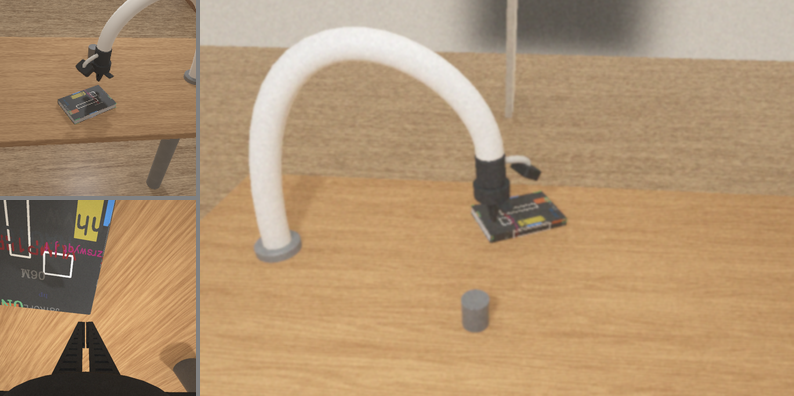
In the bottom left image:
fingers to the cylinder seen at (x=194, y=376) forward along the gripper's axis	0.027 meters
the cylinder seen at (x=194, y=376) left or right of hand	right
